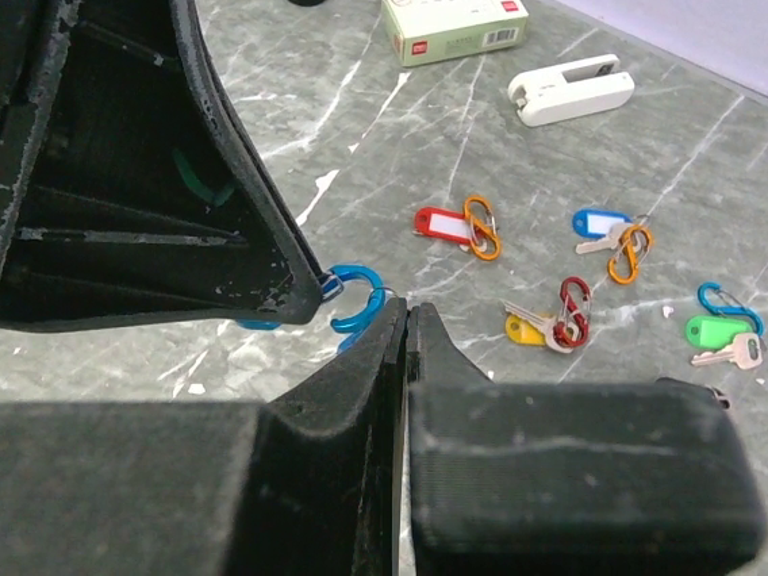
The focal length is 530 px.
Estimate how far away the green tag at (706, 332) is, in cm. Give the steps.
Physical span: about 3.8 cm
Opposite edges: (686, 332), (738, 332)
Span in the image = 738 - 686 = 52 px
Distance = focal length * physical span / span in the image = 530 * 3.8 / 52 = 38.7 cm
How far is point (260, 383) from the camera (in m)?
0.317
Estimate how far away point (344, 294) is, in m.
0.350
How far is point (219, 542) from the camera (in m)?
0.029
